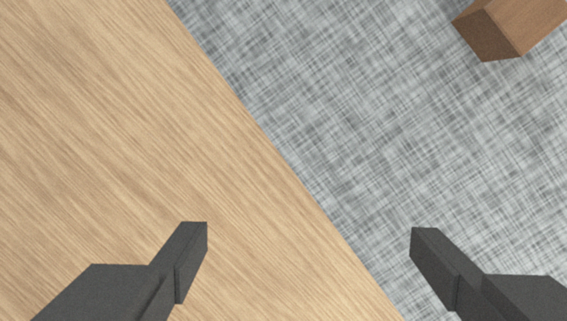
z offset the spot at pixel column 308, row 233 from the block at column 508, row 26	3.2 inches
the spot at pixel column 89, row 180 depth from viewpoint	12.2 inches
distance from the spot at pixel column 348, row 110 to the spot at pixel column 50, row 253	10.5 inches
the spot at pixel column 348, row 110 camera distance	11.5 inches
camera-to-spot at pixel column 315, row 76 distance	11.4 inches
